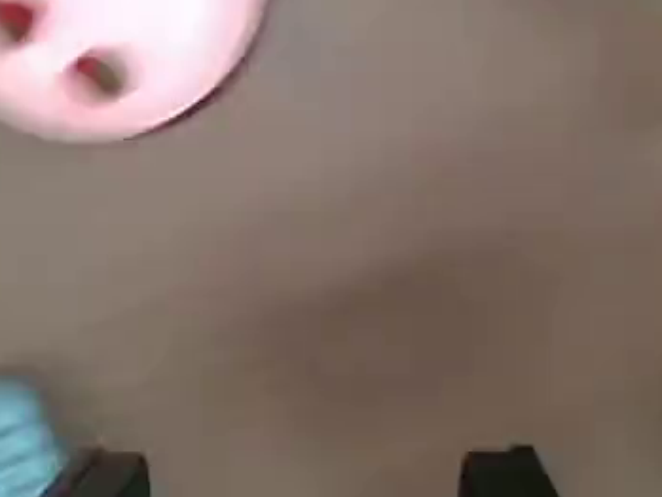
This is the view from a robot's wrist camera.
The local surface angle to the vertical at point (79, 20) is 89 degrees.
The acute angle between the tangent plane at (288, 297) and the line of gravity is 90 degrees.
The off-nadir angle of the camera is 13 degrees.
